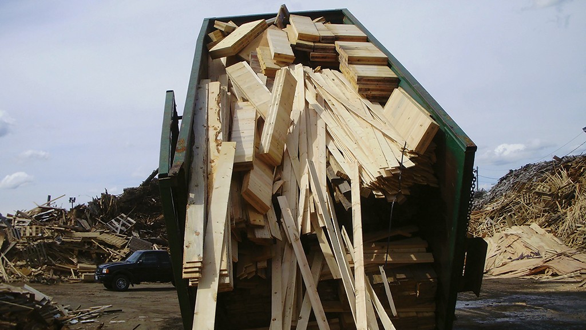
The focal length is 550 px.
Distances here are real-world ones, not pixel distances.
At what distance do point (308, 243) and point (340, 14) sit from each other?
5.15m

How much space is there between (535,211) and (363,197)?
1410cm

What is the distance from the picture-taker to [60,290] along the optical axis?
15125 mm

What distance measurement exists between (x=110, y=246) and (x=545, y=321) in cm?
1578

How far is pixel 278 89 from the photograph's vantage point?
590 cm

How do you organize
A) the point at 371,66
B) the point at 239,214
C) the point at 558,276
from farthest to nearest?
the point at 558,276, the point at 371,66, the point at 239,214

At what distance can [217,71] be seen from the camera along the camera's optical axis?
289 inches

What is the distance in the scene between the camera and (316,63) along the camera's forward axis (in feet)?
25.0

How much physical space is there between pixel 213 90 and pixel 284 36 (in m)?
2.40

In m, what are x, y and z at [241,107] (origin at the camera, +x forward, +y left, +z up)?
(5.95, 0.55, 0.61)

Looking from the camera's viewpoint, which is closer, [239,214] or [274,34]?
[239,214]

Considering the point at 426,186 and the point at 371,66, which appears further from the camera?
the point at 371,66

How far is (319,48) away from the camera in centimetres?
752

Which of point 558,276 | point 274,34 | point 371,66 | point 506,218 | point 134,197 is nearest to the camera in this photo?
point 371,66

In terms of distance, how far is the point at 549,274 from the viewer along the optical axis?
42.7 ft

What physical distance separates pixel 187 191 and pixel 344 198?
1.48 m

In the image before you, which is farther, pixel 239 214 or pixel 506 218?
pixel 506 218

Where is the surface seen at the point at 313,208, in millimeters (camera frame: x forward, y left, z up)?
(5039, -190, -393)

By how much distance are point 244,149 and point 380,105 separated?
1.87m

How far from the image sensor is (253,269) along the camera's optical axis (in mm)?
4762

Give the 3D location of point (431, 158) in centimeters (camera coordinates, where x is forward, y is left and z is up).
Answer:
(501, -126, 6)

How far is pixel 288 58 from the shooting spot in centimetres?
710

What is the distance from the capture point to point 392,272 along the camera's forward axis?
5.03 m
